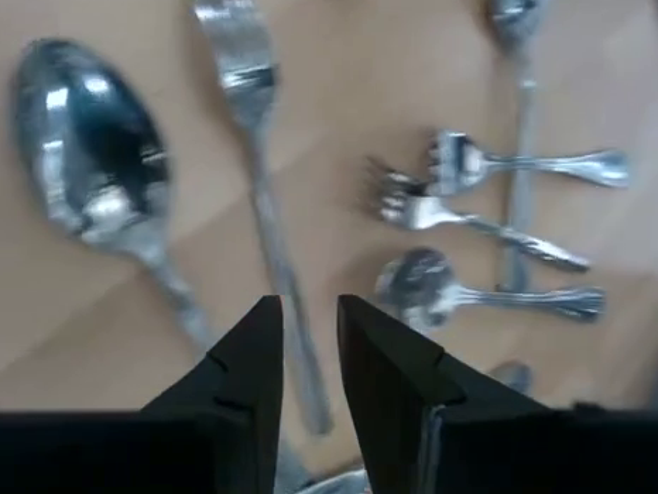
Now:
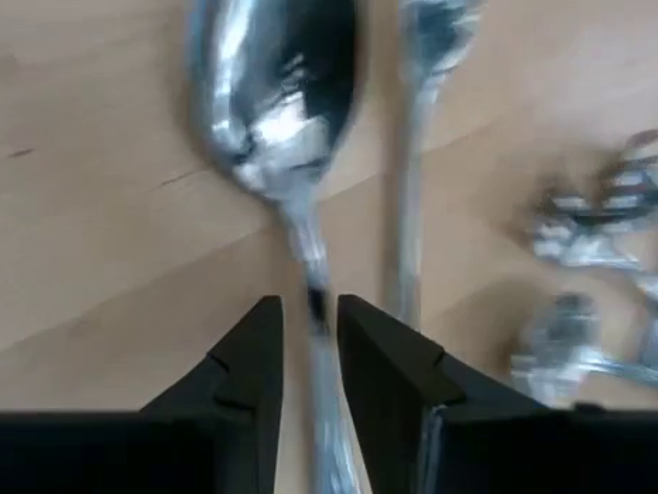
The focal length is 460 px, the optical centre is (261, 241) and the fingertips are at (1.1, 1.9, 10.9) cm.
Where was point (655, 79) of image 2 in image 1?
[455, 71]
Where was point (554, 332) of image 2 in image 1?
[413, 281]
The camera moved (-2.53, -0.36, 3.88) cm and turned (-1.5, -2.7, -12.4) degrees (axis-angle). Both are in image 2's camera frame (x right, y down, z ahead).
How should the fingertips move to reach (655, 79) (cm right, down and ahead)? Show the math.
Match in image 1: (455, 71)
Lens distortion: small
Without the rotation = (455, 71) rotated by (1.5, 2.7, 12.4) degrees = (518, 103)
Parallax in x = 518 - 655 = -137 px
Pixels from centre = 518 - 261 = 257 px
Depth = (focal length × move right - pixels from centre × move ahead) / parallax = (460 × (-2.53) - 257 × 3.88) / (-137) = (-1163.8 - 997.16) / (-137) = -2160.96 / (-137) = 15.8 cm
Right of the camera ≈ 13.7 cm
Down from the camera ≈ -5.6 cm
From the fingertips = (right, down, depth) - fingertips = (13.7, -5.6, 15.8) - (1.1, 1.9, 10.9) = (12.6, -7.5, 4.9) cm
Between the fingers? no
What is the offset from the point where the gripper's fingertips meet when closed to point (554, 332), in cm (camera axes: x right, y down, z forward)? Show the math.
Match in image 1: (413, 281)
Lens distortion: small
Without the rotation = (413, 281) rotated by (1.5, 2.7, 12.4) degrees = (426, 304)
Parallax in x = 426 - 554 = -128 px
Pixels from centre = 426 - 261 = 165 px
Depth = (focal length × move right - pixels from centre × move ahead) / parallax = (460 × (-2.53) - 165 × 3.88) / (-128) = (-1163.8 - 640.2) / (-128) = -1804 / (-128) = 14.1 cm
Right of the camera = (x - centre x) × depth / focal length = (554 - 261) × 14.1 / 460 = 9.0 cm
Down from the camera = (y - centre y) × depth / focal length = (332 - 241) × 14.1 / 460 = 2.8 cm
From the fingertips = (right, down, depth) - fingertips = (9.0, 2.8, 14.1) - (1.1, 1.9, 10.9) = (7.9, 0.9, 3.2) cm
Between the fingers? no
